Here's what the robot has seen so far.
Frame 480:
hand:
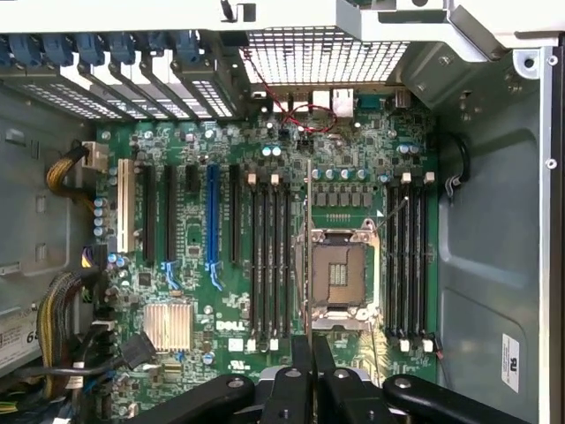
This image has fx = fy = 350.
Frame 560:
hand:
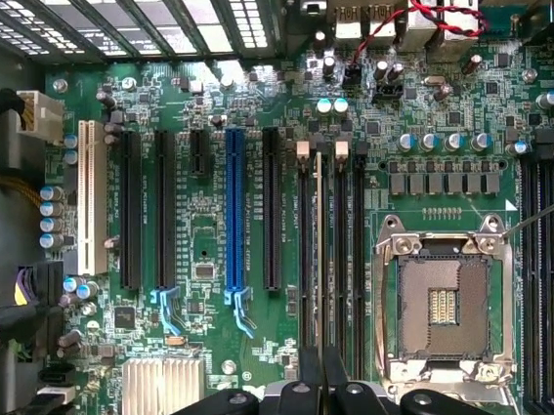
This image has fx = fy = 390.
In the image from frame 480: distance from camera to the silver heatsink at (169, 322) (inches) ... 12.6
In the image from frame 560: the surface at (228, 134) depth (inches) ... 8.5
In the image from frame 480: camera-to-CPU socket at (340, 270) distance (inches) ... 12.7
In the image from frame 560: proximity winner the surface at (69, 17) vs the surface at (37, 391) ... surface at (69, 17)
